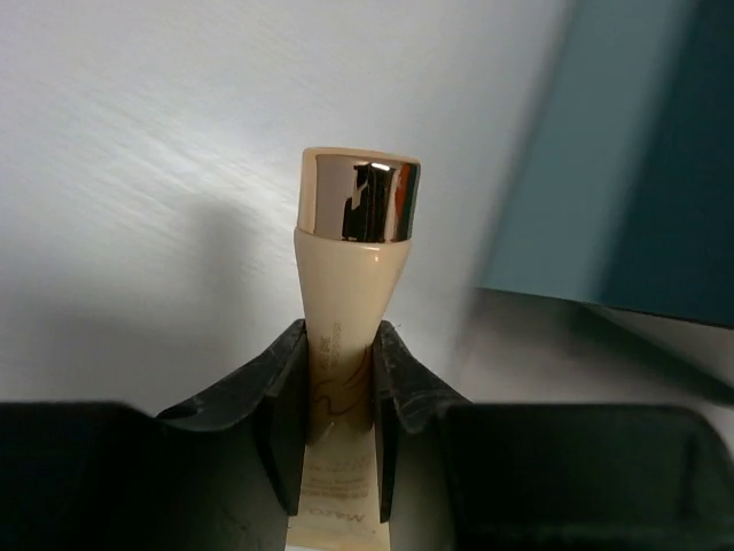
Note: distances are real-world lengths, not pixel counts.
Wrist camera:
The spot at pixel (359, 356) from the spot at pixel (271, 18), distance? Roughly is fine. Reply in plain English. About 182 mm.
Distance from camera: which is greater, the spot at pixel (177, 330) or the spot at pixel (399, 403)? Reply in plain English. The farther one is the spot at pixel (177, 330).
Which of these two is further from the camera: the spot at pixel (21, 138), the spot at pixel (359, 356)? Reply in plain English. I'd go with the spot at pixel (21, 138).
